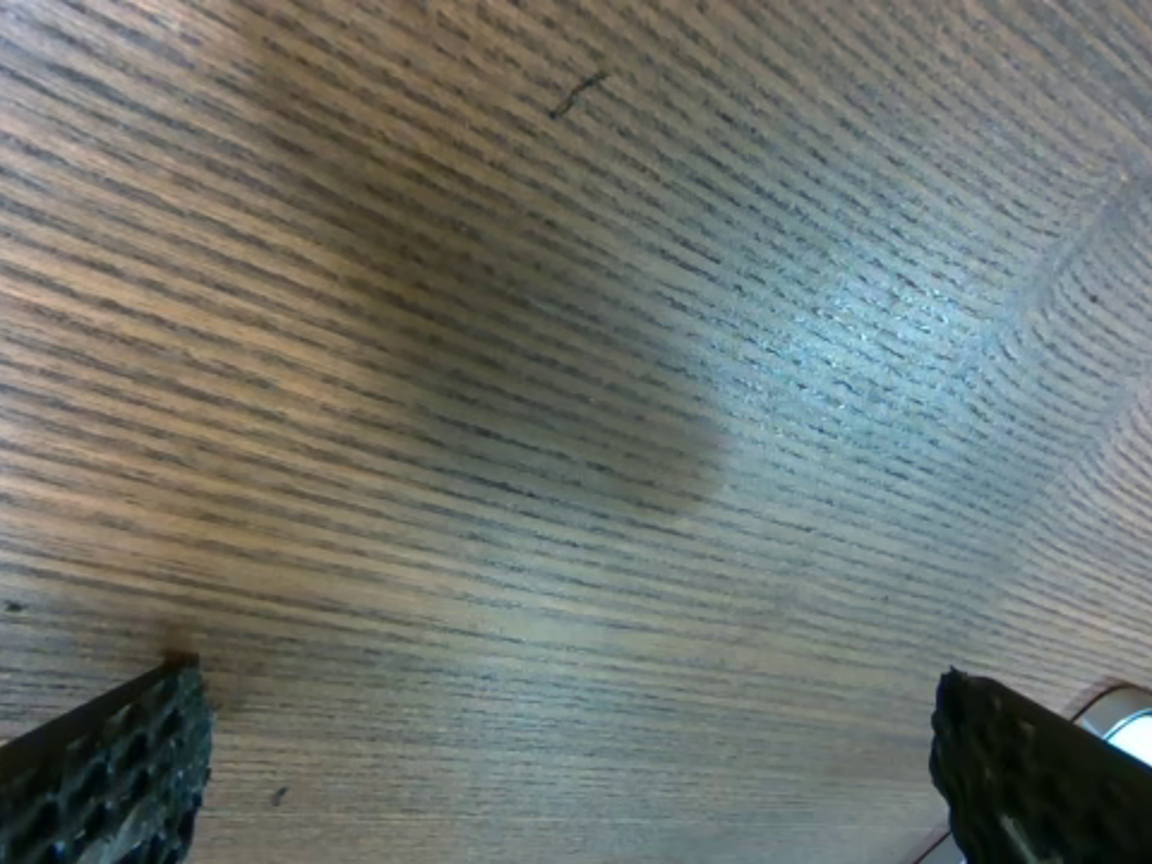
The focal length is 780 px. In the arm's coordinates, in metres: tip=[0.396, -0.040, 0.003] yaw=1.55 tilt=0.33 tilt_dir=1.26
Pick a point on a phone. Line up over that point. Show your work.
Phone: at (1146, 723)
Where the gripper would land: (537, 608)
Error right in the image: about 0.148 m
Error up in the image: about -0.076 m
Image right, in the arm's axes = (cos(yaw), sin(yaw)) = (cos(1.55), sin(1.55)) = (0.021, 1.000)
Image up, in the arm's axes = (-sin(yaw), cos(yaw)) = (-1.000, 0.021)
Move = error right * image right + error up * image up = 0.148 * (0.021, 1.000) + (-0.076) * (-1.000, 0.021) = (0.079, 0.146) m
Goal = tip + move = (0.396, -0.040) + (0.079, 0.146) = (0.475, 0.106) m
Distance to move = sqrt(0.079^2 + 0.146^2) = 0.166 m
Already lined up (within 0.02 m)? 0.166 >= 0.02, so no
